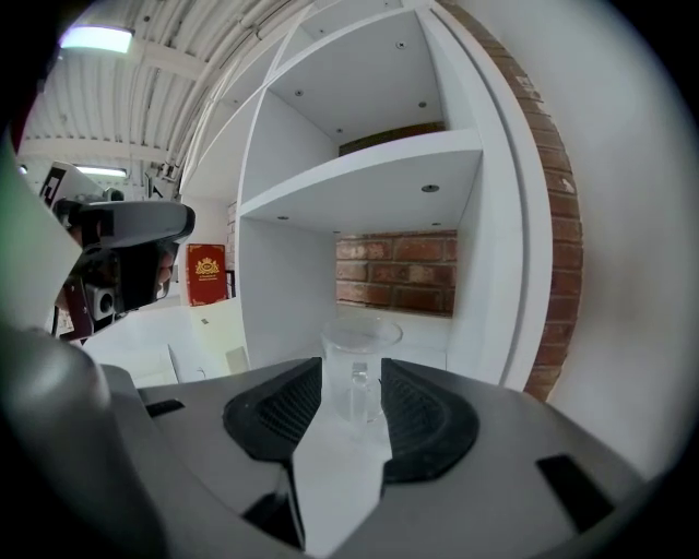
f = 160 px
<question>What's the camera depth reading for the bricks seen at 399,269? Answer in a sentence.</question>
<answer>The z-distance from the camera to the bricks seen at 399,269 is 40.6 centimeters.</answer>
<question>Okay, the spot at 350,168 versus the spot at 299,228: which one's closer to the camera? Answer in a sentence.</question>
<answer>In the depth comparison of the spot at 350,168 and the spot at 299,228, the closer one is the spot at 350,168.</answer>
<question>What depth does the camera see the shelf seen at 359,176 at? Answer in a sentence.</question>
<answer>The shelf seen at 359,176 sits 10.9 centimeters from the camera.</answer>
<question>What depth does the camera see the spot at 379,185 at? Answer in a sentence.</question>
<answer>Looking through the camera, the spot at 379,185 is about 12.2 centimeters away.</answer>
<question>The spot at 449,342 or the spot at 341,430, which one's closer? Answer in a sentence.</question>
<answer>Between the spot at 341,430 and the spot at 449,342, the one closer to the camera is the spot at 341,430.</answer>
